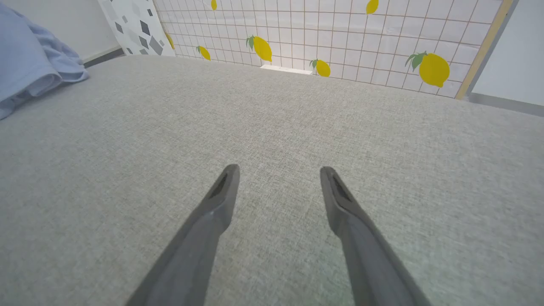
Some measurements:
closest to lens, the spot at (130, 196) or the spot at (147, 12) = the spot at (130, 196)
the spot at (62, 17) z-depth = 135 cm
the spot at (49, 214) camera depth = 13 cm
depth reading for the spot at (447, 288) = 9 cm
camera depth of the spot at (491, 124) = 17 cm
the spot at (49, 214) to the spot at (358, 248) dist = 19 cm
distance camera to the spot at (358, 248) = 7 cm
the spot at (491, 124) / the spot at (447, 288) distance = 17 cm
